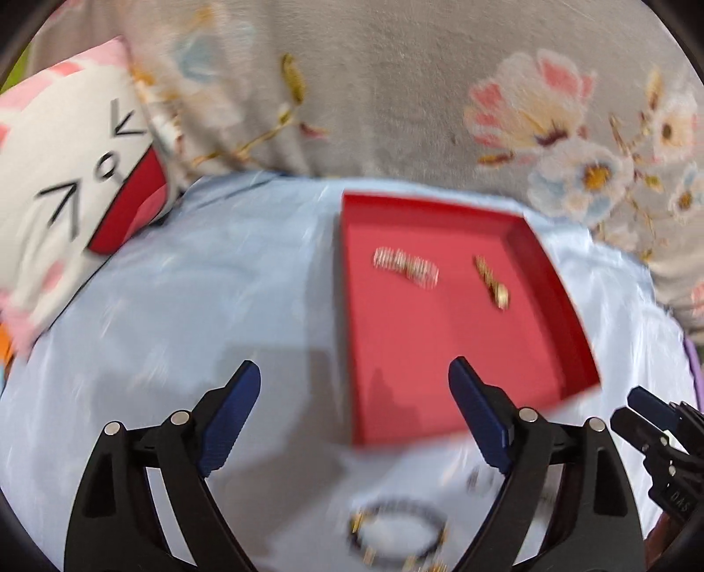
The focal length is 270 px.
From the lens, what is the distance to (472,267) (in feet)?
0.97

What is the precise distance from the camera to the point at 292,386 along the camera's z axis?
197 mm

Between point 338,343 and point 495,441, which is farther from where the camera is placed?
point 338,343

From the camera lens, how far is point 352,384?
19.1 centimetres

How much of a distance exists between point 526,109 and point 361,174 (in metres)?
0.26

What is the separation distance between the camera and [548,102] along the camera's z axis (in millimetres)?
218

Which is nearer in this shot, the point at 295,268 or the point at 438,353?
the point at 438,353

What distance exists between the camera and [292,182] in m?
0.35

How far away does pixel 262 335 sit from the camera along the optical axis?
22.2 cm

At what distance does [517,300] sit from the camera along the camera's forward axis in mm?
277

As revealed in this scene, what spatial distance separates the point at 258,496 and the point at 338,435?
7.6 cm

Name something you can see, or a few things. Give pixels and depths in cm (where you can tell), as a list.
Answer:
- pearl bracelet (406, 267)
- red tray (555, 283): 24.8 cm
- dark beaded bracelet (396, 535)
- gold watch (492, 282): 28.1 cm
- white cat-face cushion (66, 176)
- grey floral blanket (396, 88): 26.0 cm

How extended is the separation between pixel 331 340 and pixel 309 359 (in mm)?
25

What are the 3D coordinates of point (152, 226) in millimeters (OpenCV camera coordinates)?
(-312, -92, 332)

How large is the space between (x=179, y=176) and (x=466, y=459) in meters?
0.53

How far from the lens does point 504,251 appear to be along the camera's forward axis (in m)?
0.32

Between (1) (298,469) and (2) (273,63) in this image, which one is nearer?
(1) (298,469)

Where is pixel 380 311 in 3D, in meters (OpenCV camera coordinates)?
(0.026, 0.024, 0.246)
